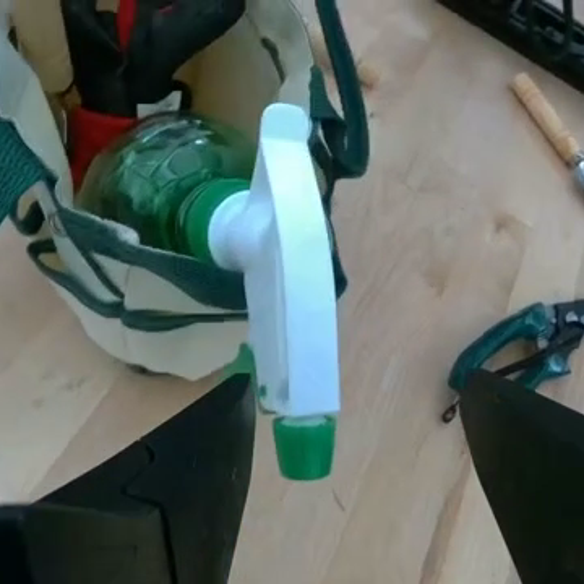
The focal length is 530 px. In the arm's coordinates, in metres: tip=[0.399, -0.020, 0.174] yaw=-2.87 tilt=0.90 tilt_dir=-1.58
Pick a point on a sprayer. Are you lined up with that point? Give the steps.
Sprayer: pixel (271, 309)
Spot straight below the gripper: (342, 398)
Offset right in the image ≈ -0.015 m
Offset up in the image ≈ 0.022 m
Image right, in the arm's axes = (cos(yaw), sin(yaw)) = (cos(-2.87), sin(-2.87)) = (-0.963, -0.268)
Image up, in the arm's axes = (-sin(yaw), cos(yaw)) = (0.268, -0.963)
Move = offset right × image right + offset up × image up = -0.015 × (-0.963, -0.268) + 0.022 × (0.268, -0.963) = (0.020, -0.017) m
New position = tip + move = (0.399, -0.020) + (0.020, -0.017) = (0.419, -0.037) m
Distance to move = √(0.020² + (-0.017)²) = 0.026 m
Lined up (within 0.02 m)? 0.026 ≥ 0.02, so no
